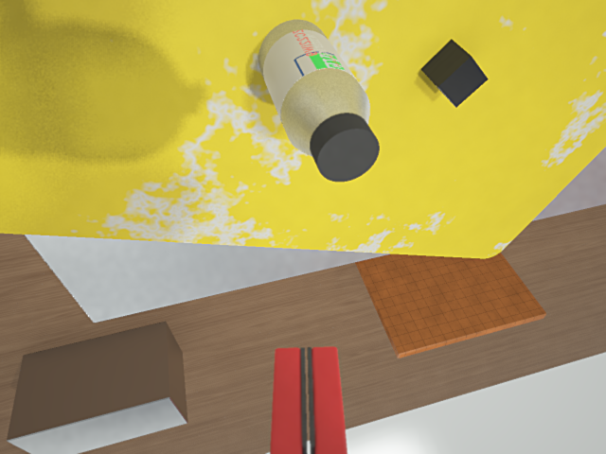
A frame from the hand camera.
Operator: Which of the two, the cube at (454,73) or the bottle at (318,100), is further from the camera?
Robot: cube
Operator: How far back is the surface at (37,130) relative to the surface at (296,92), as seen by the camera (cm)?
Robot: 4.9
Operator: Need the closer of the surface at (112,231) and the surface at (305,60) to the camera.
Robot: surface at (305,60)
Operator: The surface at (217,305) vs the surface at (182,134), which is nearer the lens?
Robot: surface at (182,134)
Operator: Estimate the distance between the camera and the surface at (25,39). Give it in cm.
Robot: 21.2
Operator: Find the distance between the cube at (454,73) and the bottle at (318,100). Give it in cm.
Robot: 12.2
